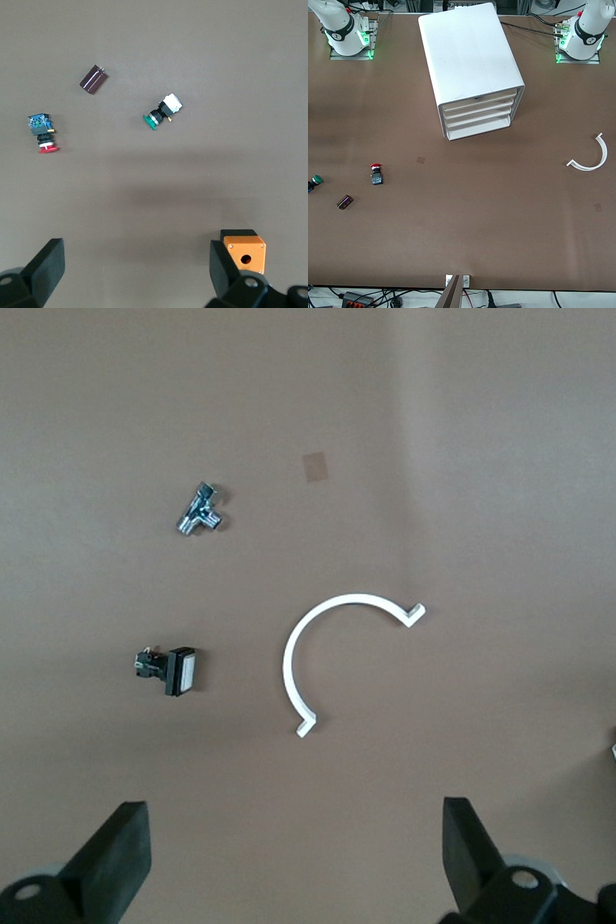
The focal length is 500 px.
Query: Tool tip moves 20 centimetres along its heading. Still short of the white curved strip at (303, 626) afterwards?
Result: Yes
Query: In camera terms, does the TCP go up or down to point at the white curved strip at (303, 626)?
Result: Up
